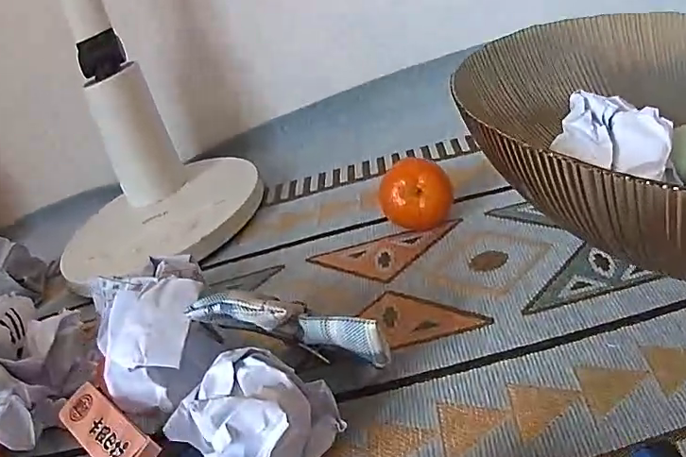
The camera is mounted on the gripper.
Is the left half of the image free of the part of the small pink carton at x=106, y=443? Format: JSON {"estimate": "no"}
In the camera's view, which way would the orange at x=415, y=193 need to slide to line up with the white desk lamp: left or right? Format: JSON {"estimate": "left"}
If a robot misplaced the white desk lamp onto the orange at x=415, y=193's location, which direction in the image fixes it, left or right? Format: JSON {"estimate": "left"}
